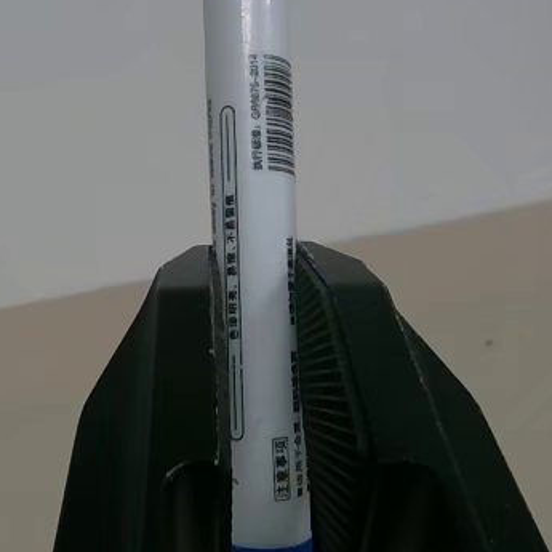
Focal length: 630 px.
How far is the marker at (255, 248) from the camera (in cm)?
9.3
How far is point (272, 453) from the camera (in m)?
0.089
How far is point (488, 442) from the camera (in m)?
0.062
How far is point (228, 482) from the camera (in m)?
0.060
